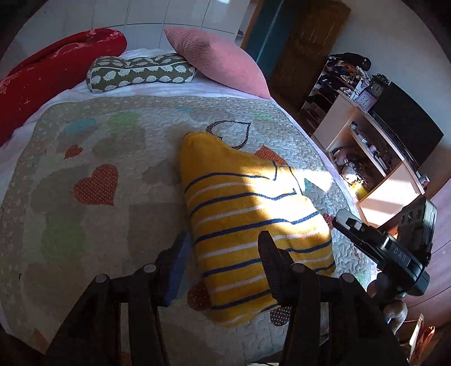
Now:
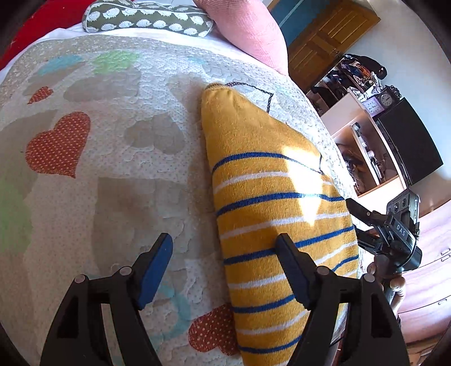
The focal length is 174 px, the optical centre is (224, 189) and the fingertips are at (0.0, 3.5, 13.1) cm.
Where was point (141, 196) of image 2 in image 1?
[158, 214]
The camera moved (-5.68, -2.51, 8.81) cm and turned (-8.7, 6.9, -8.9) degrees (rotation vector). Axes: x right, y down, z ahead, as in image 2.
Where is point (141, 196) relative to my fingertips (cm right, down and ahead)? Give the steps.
Same point in image 1: (158, 214)
Lens distortion: small
With the camera's turn undone = (158, 214) rotated by (8.7, -6.9, 8.9) degrees = (132, 175)
Parallax in y = 175 - 196 = -21 px
Pixels from centre = 175 - 189 = -14 px
Depth = (focal length * move down - pixels from centre * move ahead) / parallax = (174 * (-2.51) - (-14) * 8.81) / (-21) = (-436.74 - (-123.34)) / (-21) = -313.4 / (-21) = 14.9 cm
Right of the camera ~ -7.6 cm
Down from the camera ~ 0.6 cm
Offset = (right, down, depth) - fingertips = (-7.6, 0.6, 14.9) - (0.0, 3.5, 13.1) = (-7.6, -2.9, 1.8) cm
Between the fingers? no
